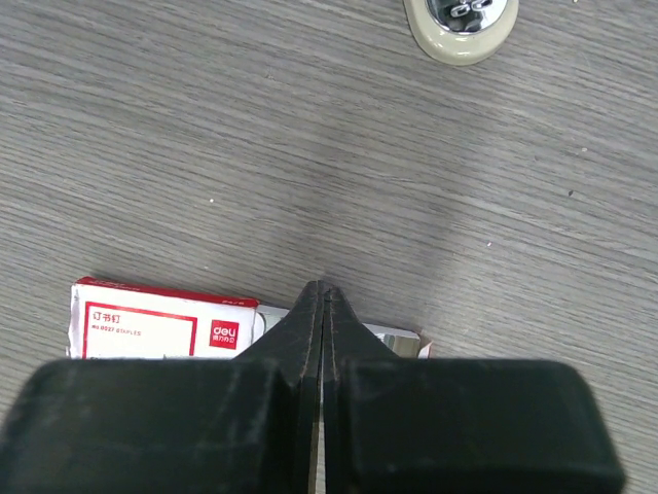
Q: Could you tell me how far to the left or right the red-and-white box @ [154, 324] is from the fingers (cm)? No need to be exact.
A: 6 centimetres to the left.
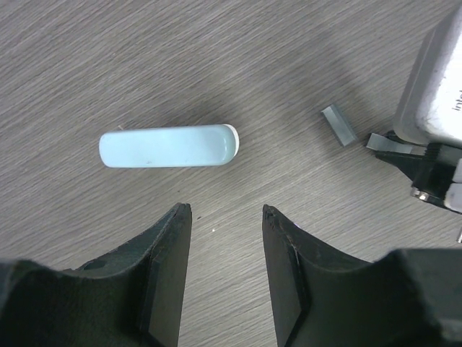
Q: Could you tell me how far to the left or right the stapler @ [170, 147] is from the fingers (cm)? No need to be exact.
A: 4 centimetres to the left.
